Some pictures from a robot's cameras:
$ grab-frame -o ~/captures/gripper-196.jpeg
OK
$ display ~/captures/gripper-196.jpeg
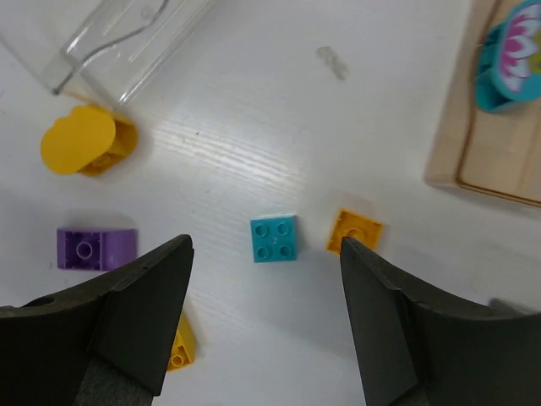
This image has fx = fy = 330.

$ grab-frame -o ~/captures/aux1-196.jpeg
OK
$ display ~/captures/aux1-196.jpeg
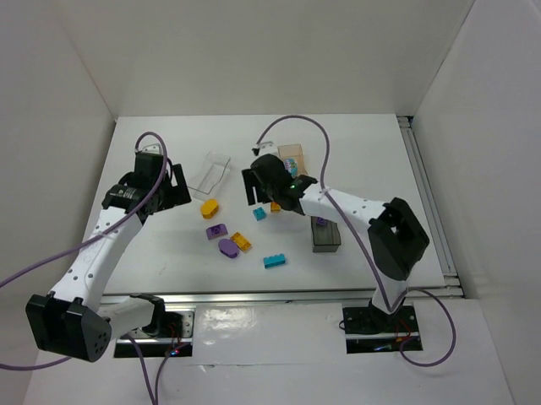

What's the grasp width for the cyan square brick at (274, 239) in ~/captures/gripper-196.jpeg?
Best guess: 3.3 cm.
